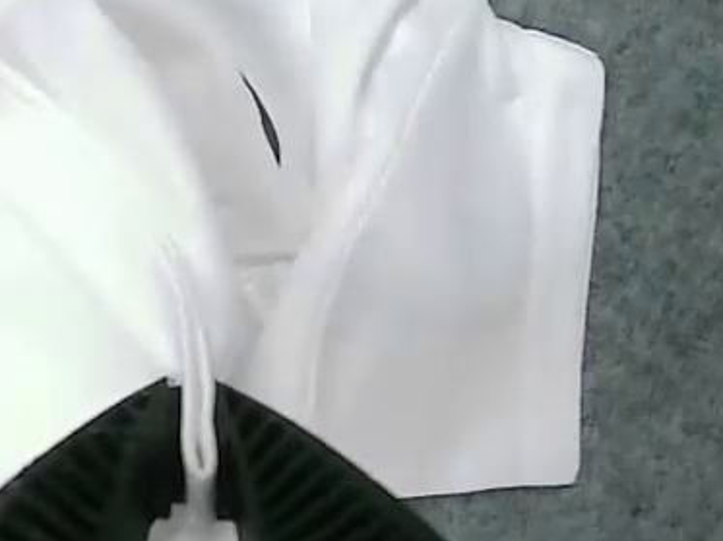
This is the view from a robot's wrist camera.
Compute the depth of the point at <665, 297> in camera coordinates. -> approximately 24.6 centimeters
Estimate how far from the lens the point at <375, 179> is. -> approximately 20.7 centimeters
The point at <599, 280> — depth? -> approximately 24.1 centimeters
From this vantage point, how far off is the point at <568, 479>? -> approximately 24.1 centimeters
